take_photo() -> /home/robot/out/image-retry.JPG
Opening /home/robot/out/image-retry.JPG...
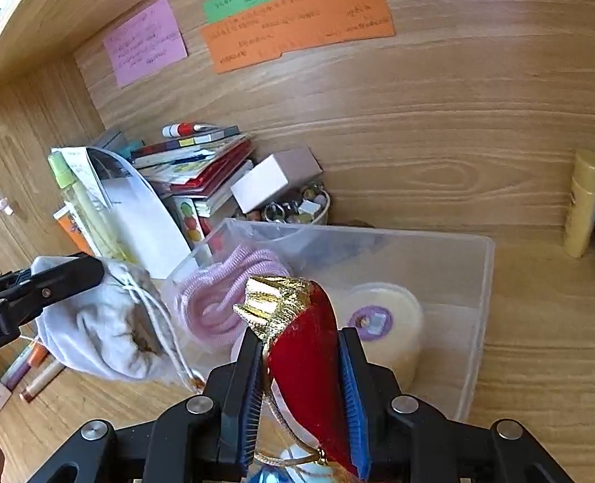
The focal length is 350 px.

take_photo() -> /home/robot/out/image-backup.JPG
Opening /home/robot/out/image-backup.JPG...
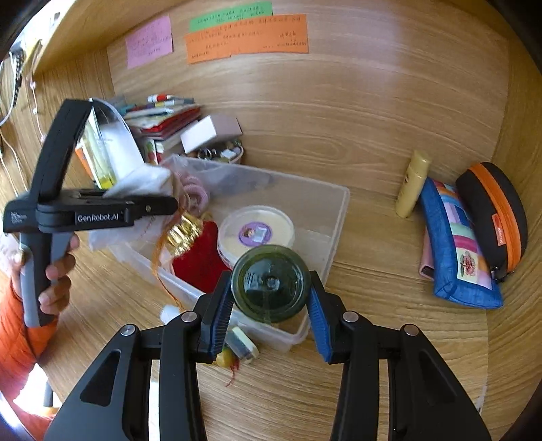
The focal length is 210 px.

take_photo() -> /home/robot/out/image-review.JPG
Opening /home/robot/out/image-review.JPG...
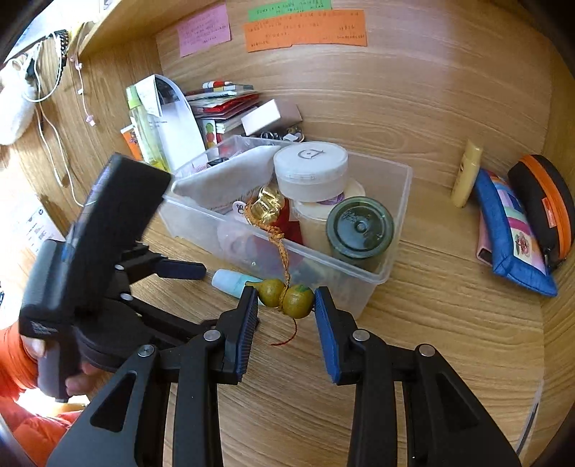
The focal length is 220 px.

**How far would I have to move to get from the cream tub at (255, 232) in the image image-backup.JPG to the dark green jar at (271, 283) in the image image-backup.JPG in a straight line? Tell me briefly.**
It comes to 3.1 inches.

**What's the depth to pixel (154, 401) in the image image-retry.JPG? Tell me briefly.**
Maybe 11.1 inches.

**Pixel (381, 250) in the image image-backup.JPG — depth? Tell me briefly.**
About 9.3 inches from the camera.

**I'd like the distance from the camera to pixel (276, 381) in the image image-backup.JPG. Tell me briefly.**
Its depth is about 5.7 inches.

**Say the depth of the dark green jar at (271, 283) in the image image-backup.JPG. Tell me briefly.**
The camera is 4.2 inches from the dark green jar at (271, 283) in the image image-backup.JPG.

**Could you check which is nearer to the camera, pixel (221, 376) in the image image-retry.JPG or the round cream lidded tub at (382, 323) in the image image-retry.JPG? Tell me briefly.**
pixel (221, 376) in the image image-retry.JPG

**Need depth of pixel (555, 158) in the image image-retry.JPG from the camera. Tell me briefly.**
That's 10.5 inches.

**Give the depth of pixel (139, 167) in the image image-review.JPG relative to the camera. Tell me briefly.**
Estimated at 3.0 inches.

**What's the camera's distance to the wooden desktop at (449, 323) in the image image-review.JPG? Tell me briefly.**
Close to 6.1 inches.

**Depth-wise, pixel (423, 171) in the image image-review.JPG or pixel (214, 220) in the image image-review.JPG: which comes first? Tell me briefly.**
Pixel (214, 220) in the image image-review.JPG, it seems.

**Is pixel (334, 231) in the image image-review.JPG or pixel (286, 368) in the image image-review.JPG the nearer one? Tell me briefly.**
Pixel (334, 231) in the image image-review.JPG is the nearer one.

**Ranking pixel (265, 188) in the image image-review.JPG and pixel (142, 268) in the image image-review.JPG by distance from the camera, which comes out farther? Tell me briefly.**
That's pixel (265, 188) in the image image-review.JPG.

